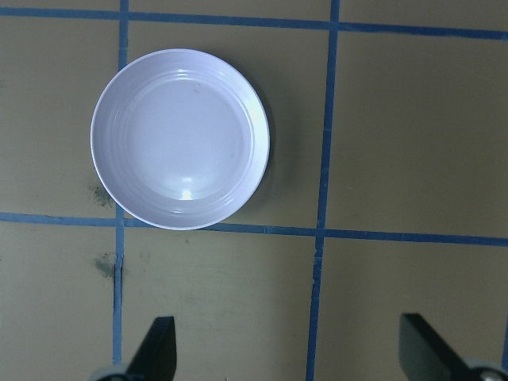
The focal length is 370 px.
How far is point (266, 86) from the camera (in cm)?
42.6
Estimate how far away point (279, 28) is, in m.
0.421
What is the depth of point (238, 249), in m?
0.441
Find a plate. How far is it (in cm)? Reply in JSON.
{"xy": [180, 136], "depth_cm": 42.8}
